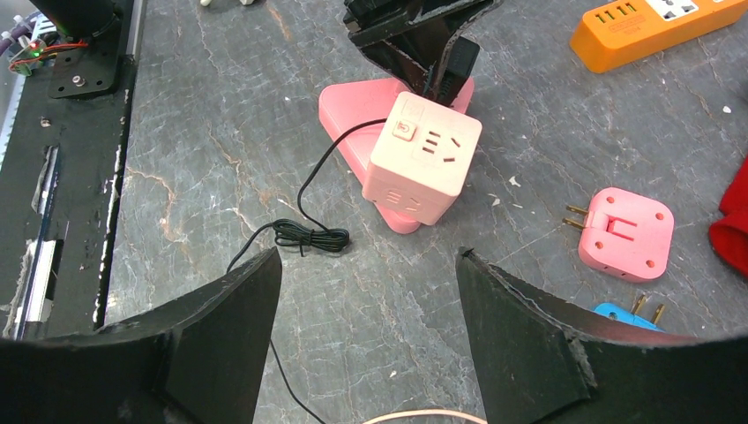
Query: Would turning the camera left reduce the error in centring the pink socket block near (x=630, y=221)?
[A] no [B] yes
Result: A
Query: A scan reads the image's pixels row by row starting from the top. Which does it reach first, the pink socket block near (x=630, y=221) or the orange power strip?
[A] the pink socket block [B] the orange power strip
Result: B
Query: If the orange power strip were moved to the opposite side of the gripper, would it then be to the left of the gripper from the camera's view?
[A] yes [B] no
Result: A
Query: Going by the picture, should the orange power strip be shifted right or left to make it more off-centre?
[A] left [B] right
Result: B
